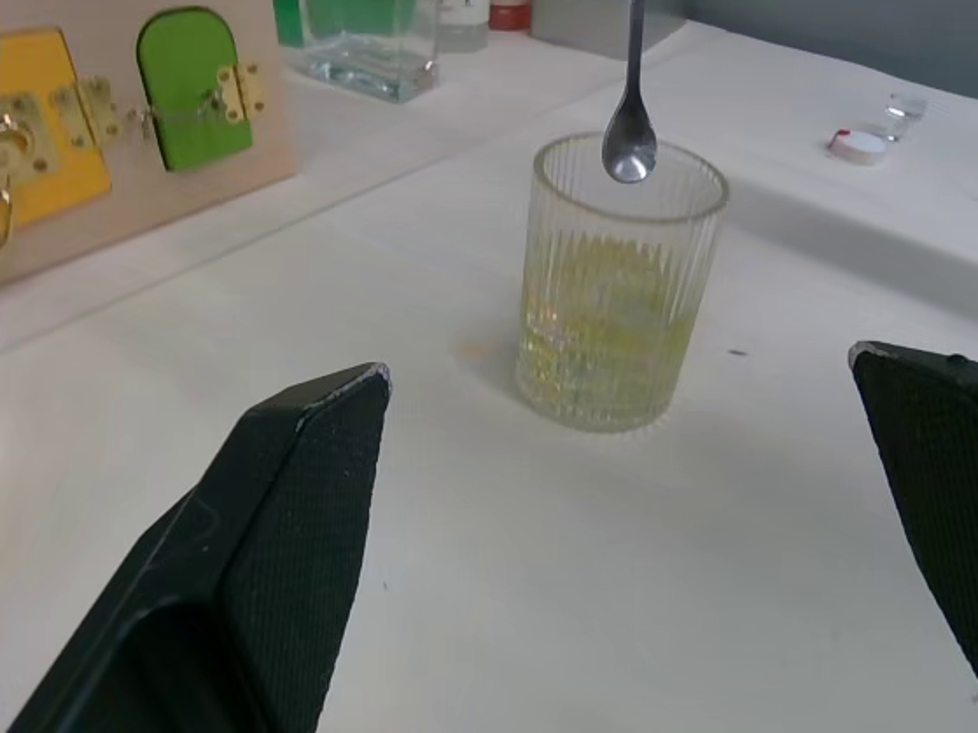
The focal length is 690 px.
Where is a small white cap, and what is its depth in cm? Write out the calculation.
Position in the image: (859, 147)
Opposite edges: (833, 138), (884, 156)
Apparent span = sqrt((884 - 833)**2 + (156 - 138)**2) = 54 px
Actual span ~ 3.8 cm
Depth = focal length * actual span / apparent span = 690 * 3.8 / 54 = 48.6 cm
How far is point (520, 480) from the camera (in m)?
0.248
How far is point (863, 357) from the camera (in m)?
0.100
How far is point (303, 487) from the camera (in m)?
0.071
